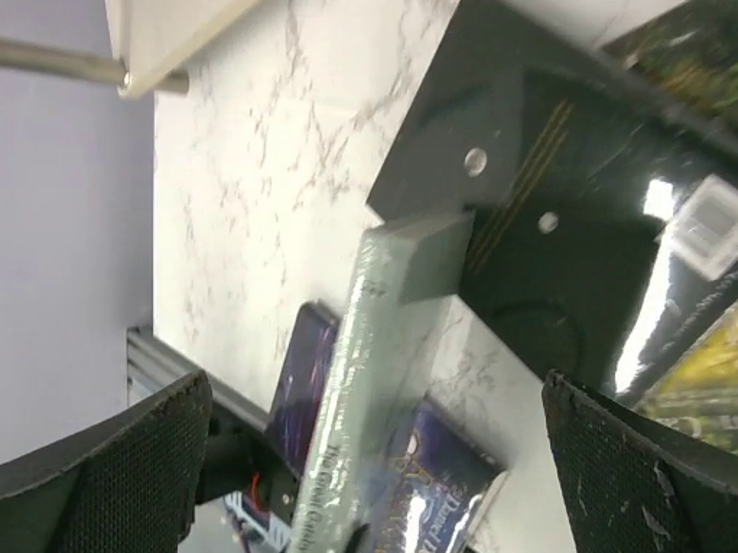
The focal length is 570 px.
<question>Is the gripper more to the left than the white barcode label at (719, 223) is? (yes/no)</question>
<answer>Yes</answer>
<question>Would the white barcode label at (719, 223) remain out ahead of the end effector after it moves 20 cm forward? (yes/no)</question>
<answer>No</answer>
